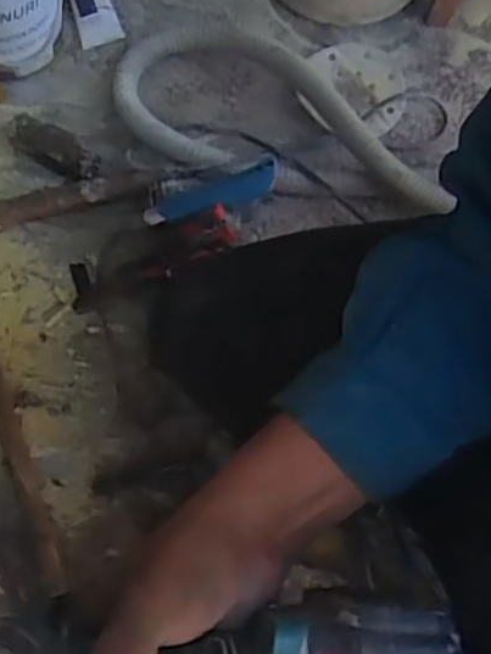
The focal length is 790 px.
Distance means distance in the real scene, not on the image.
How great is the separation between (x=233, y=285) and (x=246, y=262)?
3.1 centimetres

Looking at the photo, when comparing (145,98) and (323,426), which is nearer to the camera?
(323,426)

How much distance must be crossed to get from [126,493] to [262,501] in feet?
1.365

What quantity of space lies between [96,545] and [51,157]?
1.444ft

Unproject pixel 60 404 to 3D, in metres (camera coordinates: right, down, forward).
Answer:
(-0.197, 0.083, 0.838)

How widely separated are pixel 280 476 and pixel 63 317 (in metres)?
0.507

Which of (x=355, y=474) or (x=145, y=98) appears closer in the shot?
(x=355, y=474)

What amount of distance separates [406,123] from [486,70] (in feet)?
0.446

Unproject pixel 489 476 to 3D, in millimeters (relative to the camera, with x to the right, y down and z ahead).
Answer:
(142, 87, 480)

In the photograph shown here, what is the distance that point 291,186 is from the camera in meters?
0.933

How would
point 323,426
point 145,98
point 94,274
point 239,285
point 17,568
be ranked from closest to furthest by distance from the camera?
point 323,426, point 239,285, point 17,568, point 94,274, point 145,98

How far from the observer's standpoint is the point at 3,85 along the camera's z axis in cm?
97.4

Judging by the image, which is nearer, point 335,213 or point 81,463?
point 81,463

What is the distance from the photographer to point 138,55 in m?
0.969

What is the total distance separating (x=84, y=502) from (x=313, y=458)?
0.437m

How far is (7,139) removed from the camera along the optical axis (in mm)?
945

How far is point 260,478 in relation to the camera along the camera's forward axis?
0.423 meters

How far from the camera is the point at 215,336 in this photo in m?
0.644

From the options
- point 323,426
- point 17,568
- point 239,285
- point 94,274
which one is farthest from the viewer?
point 94,274

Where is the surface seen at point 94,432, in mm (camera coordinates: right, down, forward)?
(-160, 112, 836)

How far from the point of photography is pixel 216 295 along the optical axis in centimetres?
65.4

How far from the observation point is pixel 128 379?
869 millimetres

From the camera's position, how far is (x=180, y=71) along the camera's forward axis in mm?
1002
